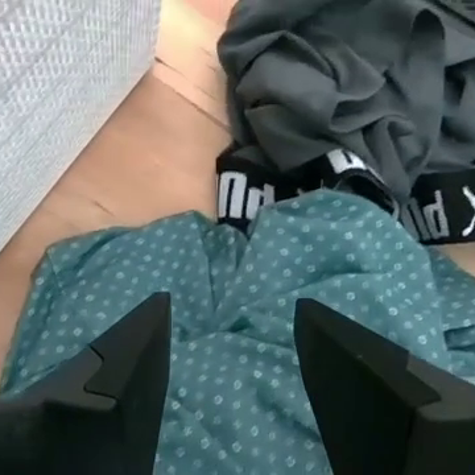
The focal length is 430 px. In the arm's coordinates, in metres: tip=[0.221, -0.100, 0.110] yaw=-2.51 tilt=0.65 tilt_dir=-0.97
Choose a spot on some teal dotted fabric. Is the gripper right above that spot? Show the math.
Teal dotted fabric: pixel (327, 251)
Spot straight below the gripper: (215, 335)
Error right in the image: about 0.051 m
Error up in the image: about 0.037 m
Image right, in the arm's axes = (cos(yaw), sin(yaw)) = (cos(-2.51), sin(-2.51)) = (-0.807, -0.590)
Image up, in the arm's axes = (-sin(yaw), cos(yaw)) = (0.590, -0.807)
Move = error right * image right + error up * image up = 0.051 * (-0.807, -0.590) + 0.037 * (0.590, -0.807) = (-0.019, -0.060) m
New position = tip + move = (0.221, -0.100) + (-0.019, -0.060) = (0.202, -0.160) m
Length of the move = sqrt((-0.019)^2 + (-0.060)^2) = 0.063 m
Lined up (within 0.02 m)? 0.063 >= 0.02, so no
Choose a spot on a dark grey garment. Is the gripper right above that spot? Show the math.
Dark grey garment: pixel (359, 78)
Spot straight below the gripper: (215, 335)
Error right in the image: about 0.072 m
Error up in the image: about 0.126 m
Image right, in the arm's axes = (cos(yaw), sin(yaw)) = (cos(-2.51), sin(-2.51)) = (-0.807, -0.590)
Image up, in the arm's axes = (-sin(yaw), cos(yaw)) = (0.590, -0.807)
Move = error right * image right + error up * image up = 0.072 * (-0.807, -0.590) + 0.126 * (0.590, -0.807) = (0.016, -0.144) m
New position = tip + move = (0.221, -0.100) + (0.016, -0.144) = (0.237, -0.244) m
Length of the move = sqrt(0.016^2 + (-0.144)^2) = 0.145 m
Lined up (within 0.02 m)? 0.145 >= 0.02, so no
